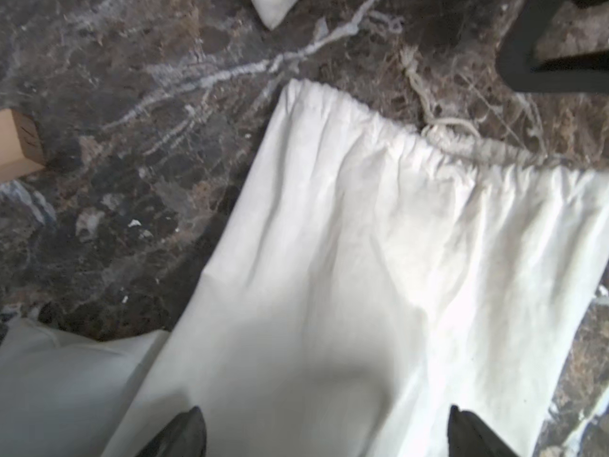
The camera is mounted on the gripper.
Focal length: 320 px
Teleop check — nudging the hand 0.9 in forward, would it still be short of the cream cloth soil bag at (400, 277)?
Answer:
yep
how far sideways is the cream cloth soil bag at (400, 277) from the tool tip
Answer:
1.3 in right
